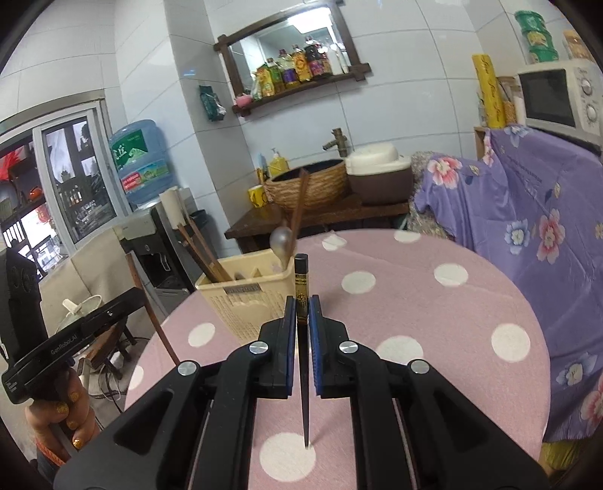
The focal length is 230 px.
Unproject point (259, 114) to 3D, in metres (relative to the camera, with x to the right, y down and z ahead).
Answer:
(-0.240, -0.733, 1.153)

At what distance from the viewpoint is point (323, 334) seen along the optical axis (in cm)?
9.0

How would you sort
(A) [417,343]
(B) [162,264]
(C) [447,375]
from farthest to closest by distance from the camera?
(B) [162,264]
(A) [417,343]
(C) [447,375]

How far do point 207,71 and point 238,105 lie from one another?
288 millimetres

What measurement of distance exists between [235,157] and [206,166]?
0.247m

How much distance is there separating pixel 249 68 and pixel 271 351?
1.440 metres

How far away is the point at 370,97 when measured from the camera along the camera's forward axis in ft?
3.154

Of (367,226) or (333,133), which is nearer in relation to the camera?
(367,226)

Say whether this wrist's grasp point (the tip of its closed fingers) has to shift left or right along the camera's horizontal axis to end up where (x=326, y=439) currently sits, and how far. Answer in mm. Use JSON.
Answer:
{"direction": "right", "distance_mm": 28}

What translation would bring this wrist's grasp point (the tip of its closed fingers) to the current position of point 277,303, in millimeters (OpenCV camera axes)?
(-32, 40, 158)

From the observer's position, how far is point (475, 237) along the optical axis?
600 mm

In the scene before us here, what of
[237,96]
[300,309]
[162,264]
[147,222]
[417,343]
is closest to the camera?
[300,309]

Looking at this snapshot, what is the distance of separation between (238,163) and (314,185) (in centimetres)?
56.1

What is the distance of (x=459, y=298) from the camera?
12.55 inches

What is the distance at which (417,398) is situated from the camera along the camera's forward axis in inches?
2.14

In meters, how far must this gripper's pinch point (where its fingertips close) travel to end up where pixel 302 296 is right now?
0.011

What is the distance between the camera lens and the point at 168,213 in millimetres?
861

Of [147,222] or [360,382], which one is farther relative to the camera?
[147,222]

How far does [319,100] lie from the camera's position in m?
1.039

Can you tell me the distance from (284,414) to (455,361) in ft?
0.784

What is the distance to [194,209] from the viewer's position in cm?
106.7

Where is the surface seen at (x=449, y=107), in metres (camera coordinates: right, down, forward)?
(0.748, -0.689, 0.851)

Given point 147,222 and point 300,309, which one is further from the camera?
point 147,222

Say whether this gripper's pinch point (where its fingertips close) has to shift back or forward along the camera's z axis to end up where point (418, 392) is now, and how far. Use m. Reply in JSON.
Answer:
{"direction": "back", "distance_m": 0.074}

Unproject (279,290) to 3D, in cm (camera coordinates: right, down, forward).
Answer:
(-2.7, 5.6, 27.4)

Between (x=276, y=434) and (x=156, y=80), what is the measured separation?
138.2 centimetres

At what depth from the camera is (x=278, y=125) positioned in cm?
116.3
